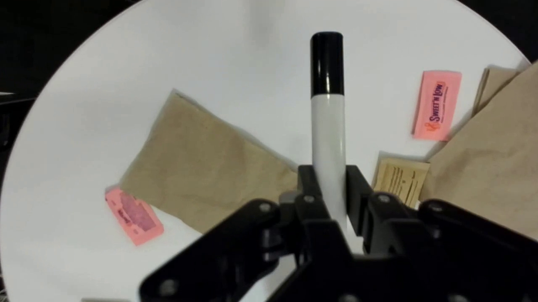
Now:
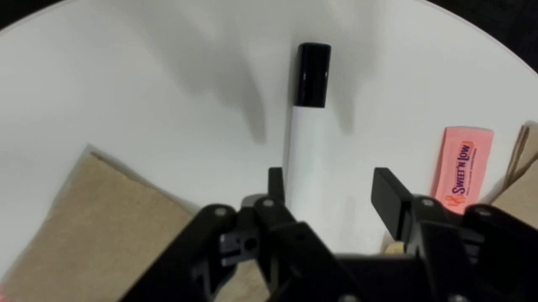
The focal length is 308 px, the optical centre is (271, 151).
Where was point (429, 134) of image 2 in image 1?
[411, 76]
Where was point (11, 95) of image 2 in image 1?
[127, 55]
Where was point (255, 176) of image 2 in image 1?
[284, 109]
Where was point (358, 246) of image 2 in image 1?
[359, 162]
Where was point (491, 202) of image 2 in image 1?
[461, 128]
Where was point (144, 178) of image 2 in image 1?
[209, 111]
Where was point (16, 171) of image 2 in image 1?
[129, 106]
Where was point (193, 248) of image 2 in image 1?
on the gripper
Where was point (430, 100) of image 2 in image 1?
[411, 50]
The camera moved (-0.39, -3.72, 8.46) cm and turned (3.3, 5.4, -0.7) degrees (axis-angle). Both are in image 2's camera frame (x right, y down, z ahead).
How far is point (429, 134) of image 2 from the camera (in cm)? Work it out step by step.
Same point in image 1: (411, 76)
Lens distortion: small
With the camera's turn undone = (411, 76) rotated by (-3.3, -5.4, 0.7) degrees = (377, 98)
Shift in x = 377 − 429 = -52 px
Pixels from centre = 377 − 271 = 106 px
Depth = (focal length × move right − pixels from centre × move ahead) / shift = (308 × (-0.39) − 106 × 8.46) / (-52) = (-120.12 − 896.76) / (-52) = -1016.88 / (-52) = 19.6 cm
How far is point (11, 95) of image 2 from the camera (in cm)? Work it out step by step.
Same point in image 1: (127, 55)
Lens distortion: small
With the camera's turn undone = (127, 55) rotated by (-3.3, -5.4, 0.7) degrees = (94, 68)
Shift in x = 94 − 11 = 83 px
Pixels from centre = 94 − 271 = -177 px
Depth = (focal length × move right − pixels from centre × move ahead) / shift = (308 × (-0.39) − (-177) × 8.46) / 83 = (-120.12 − (-1497.42)) / 83 = 1377.3 / 83 = 16.6 cm
